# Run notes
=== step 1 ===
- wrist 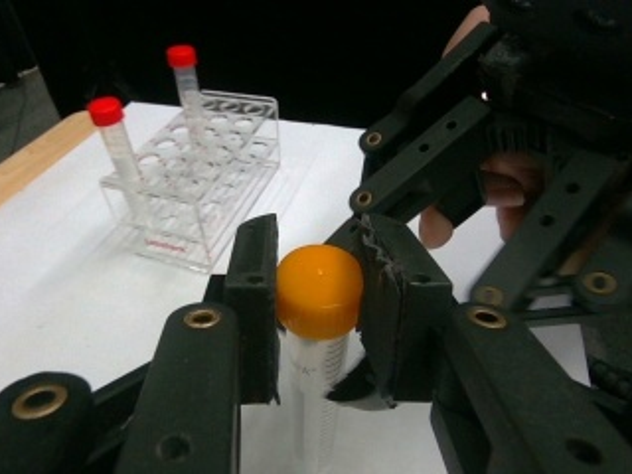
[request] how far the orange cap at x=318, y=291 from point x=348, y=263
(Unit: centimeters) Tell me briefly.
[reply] Around 1.2 centimeters.
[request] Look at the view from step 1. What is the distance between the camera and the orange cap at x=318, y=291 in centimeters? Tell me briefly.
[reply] Somewhere near 9.5 centimeters.
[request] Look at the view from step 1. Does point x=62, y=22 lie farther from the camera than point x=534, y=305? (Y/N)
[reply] Y
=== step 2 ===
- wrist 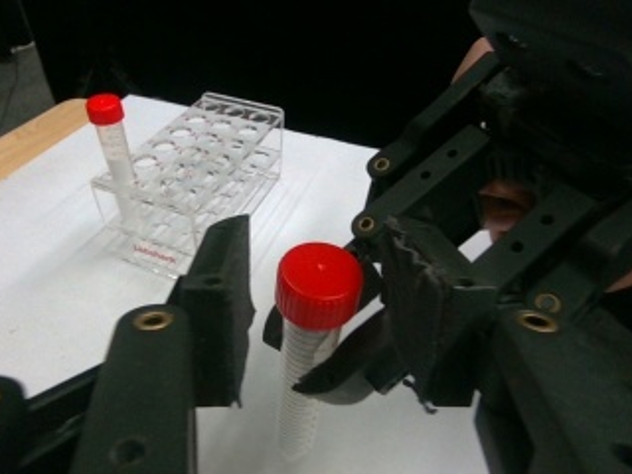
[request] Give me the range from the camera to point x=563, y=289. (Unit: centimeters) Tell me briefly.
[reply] It's about 11.1 centimeters away.
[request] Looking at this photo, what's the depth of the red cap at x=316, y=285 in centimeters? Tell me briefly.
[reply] It's about 9.6 centimeters away.
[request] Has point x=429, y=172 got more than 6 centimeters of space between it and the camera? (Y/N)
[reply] Y
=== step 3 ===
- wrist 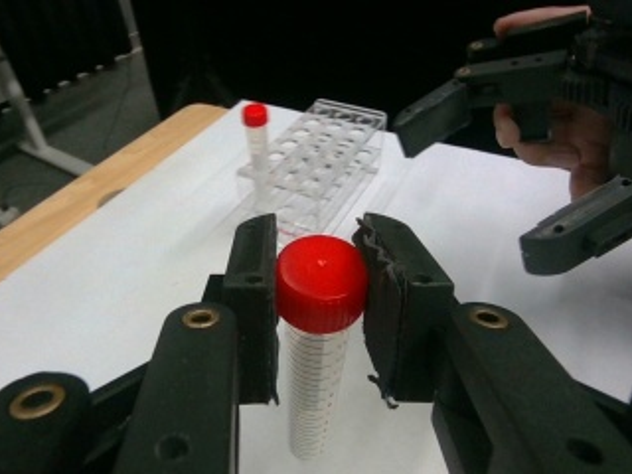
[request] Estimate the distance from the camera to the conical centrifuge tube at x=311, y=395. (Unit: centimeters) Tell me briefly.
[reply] 12.1 centimeters.
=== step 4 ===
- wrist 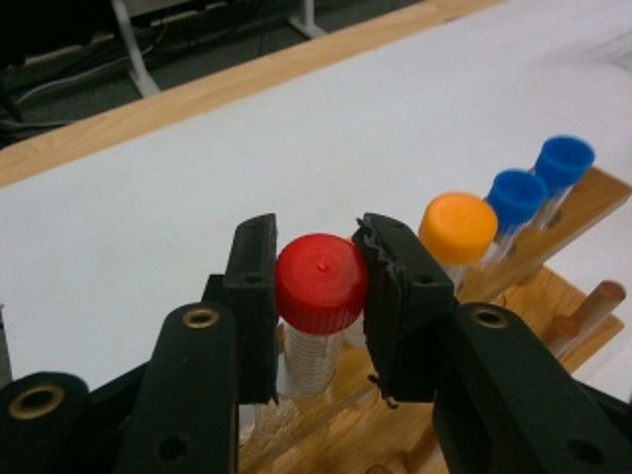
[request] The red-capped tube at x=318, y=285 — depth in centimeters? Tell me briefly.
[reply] That's 8.6 centimeters.
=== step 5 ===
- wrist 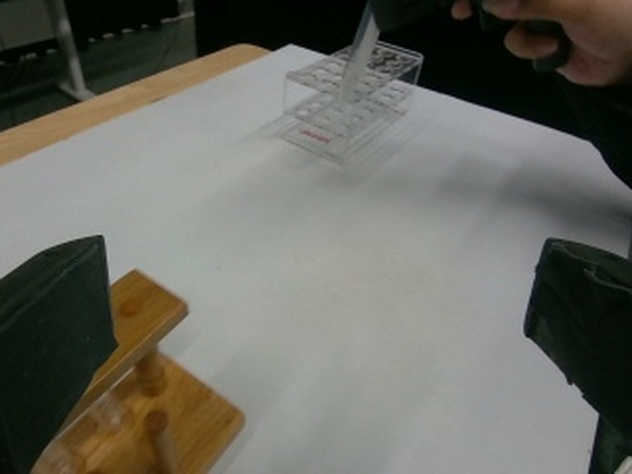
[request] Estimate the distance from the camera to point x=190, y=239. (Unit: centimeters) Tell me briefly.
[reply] That's 33.6 centimeters.
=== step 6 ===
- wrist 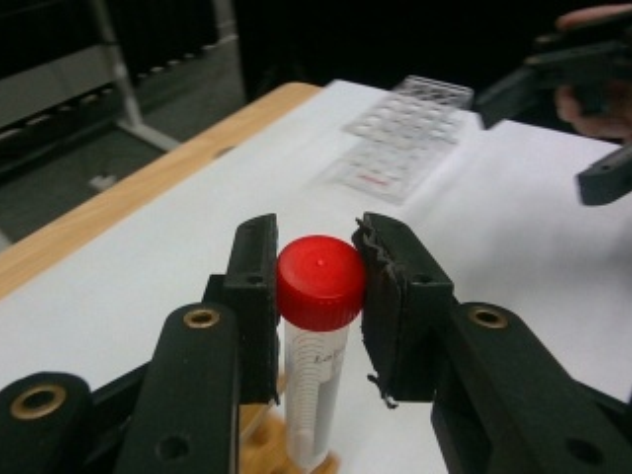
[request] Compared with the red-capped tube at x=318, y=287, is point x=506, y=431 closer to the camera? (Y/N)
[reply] Y
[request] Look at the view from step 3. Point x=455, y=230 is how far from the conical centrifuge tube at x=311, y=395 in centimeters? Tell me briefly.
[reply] ~33.5 centimeters
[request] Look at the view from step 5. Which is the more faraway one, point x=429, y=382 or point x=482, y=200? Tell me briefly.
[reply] It's point x=482, y=200.
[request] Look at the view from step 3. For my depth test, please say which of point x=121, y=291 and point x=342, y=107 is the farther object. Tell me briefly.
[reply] point x=342, y=107
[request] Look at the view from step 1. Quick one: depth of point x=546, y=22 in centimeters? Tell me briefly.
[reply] About 12.6 centimeters.
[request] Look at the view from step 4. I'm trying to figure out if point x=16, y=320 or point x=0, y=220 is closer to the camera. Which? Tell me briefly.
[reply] It's point x=16, y=320.
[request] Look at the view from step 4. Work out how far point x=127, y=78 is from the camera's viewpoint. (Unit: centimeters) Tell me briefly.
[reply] Approximately 165.8 centimeters.
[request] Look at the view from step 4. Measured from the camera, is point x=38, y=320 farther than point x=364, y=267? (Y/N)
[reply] Y
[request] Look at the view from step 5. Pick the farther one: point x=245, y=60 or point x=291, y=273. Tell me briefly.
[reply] My answer is point x=245, y=60.
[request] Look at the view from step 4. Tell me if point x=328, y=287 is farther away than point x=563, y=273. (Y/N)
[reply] N
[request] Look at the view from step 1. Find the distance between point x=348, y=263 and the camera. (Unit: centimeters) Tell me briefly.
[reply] That's 10.2 centimeters.
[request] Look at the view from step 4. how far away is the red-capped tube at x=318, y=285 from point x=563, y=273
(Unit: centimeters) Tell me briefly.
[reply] About 23.8 centimeters.
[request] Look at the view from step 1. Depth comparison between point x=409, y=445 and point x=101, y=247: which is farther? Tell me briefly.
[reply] I think point x=101, y=247.
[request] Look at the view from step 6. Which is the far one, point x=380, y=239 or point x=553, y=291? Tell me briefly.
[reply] Point x=553, y=291, I'd say.
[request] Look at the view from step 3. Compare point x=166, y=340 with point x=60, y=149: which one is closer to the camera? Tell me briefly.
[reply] Point x=166, y=340, it seems.
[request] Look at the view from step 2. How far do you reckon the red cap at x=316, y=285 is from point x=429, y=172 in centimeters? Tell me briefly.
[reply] Roughly 6.8 centimeters in a straight line.
